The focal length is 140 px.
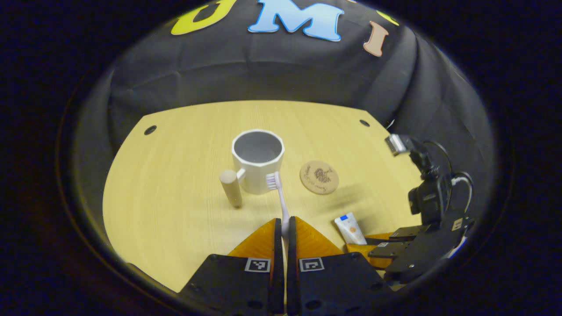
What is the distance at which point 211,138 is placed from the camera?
35.8cm

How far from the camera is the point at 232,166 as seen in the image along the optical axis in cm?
30.5

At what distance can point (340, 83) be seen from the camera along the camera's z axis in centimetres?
54.9

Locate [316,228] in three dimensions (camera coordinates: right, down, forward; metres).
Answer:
(0.067, 0.143, 0.229)

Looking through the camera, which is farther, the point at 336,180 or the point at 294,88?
the point at 294,88

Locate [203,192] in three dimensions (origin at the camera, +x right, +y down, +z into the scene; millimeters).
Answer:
(-156, 71, 248)

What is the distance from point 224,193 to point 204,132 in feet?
0.789

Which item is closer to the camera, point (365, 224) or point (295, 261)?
point (295, 261)

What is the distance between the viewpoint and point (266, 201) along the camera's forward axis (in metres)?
0.257

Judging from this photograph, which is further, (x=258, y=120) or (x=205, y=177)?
(x=258, y=120)

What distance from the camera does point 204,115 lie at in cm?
43.7

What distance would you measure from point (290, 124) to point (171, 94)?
1.918 feet

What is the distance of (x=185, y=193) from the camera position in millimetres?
235

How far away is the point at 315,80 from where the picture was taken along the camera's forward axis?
1.746 feet

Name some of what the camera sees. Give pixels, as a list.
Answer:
- cup (257, 161)

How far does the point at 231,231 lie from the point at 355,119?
67.7 centimetres

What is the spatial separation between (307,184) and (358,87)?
67.3 cm

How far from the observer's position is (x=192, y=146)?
0.328 m
